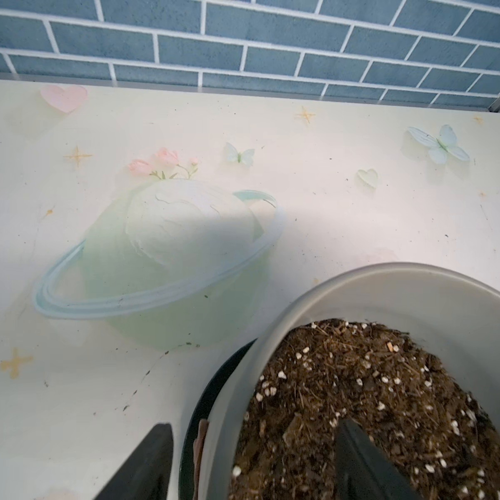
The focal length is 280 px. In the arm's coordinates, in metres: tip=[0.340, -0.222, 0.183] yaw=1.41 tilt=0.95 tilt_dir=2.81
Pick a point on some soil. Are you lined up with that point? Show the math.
Soil: pixel (342, 370)
Spot straight below the gripper: (207, 420)
Gap right in the image ≈ 0.075 m
Gap up in the image ≈ 0.027 m
Image right, in the arm's axes = (cos(yaw), sin(yaw)) = (cos(1.41), sin(1.41)) = (0.160, 0.987)
Image up, in the arm's axes = (-sin(yaw), cos(yaw)) = (-0.987, 0.160)
Move = gap right × image right + gap up × image up = 0.075 × (0.160, 0.987) + 0.027 × (-0.987, 0.160) = (-0.015, 0.078) m
Target = tip + move = (0.340, -0.222) + (-0.015, 0.078) = (0.325, -0.144) m
Distance to move = √((-0.015)² + 0.078²) = 0.079 m
Lined up (within 0.02 m)? 0.079 ≥ 0.02, so no
